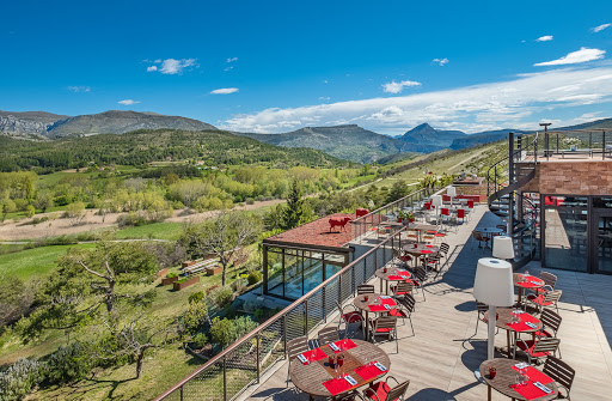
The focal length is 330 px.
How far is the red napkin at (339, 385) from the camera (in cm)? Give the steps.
Opposite edges: (322, 382), (352, 386)
Real size ≈ 37.5 cm
Size in pixels = √((352 − 322)² + (386 − 382)²) = 30 px
Distance from the camera = focal length × real size / size in pixels = 330 × 37.5 / 30 = 412.5 cm
